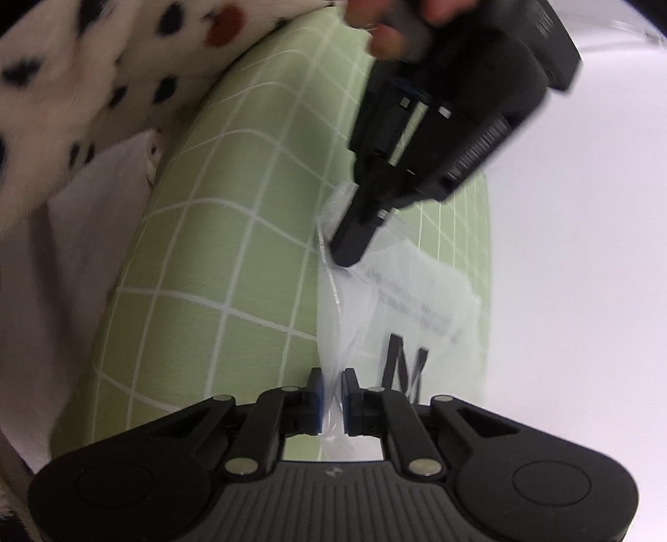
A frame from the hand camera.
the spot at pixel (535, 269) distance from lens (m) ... 0.43
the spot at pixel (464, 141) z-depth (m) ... 0.09
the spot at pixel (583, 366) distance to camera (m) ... 0.33
